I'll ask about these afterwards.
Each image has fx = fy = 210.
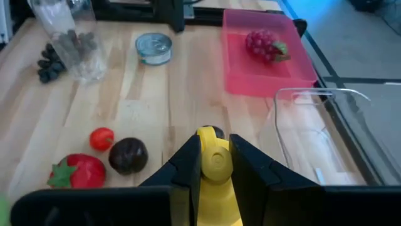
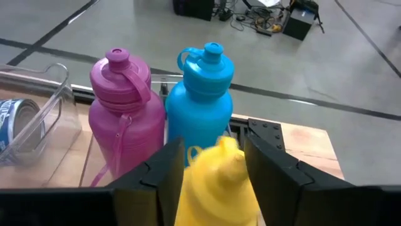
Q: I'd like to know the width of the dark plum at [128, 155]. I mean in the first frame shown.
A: About 2.1 in.
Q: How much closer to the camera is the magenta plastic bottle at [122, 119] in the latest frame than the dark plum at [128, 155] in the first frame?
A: 4.7 in.
